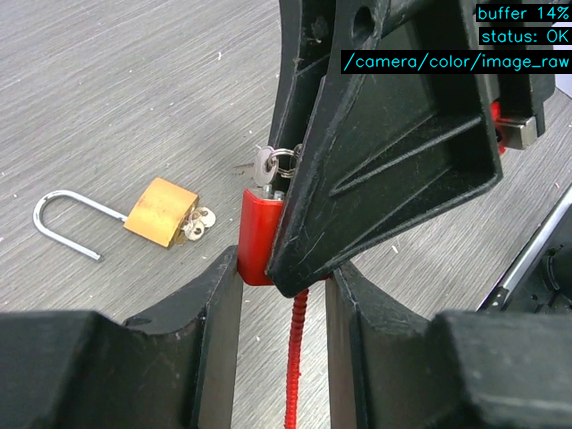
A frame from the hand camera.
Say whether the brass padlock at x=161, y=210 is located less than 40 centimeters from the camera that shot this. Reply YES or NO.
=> YES
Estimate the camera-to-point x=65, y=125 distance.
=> 35.2 centimeters
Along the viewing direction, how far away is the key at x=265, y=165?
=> 12.3 centimeters
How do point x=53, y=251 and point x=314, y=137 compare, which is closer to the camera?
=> point x=314, y=137
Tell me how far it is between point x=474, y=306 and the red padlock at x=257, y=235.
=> 30.6 centimeters
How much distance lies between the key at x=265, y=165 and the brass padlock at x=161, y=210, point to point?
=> 21.9 centimeters
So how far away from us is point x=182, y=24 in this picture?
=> 42.4 centimeters
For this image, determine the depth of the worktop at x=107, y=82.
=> 37.8 centimeters
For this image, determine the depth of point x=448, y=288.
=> 34.1 centimeters
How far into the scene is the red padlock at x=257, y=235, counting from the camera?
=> 11.5 centimeters
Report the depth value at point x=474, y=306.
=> 33.8 centimeters
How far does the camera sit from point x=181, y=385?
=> 6.1 centimeters
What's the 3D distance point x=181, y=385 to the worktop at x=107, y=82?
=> 40.4 centimeters
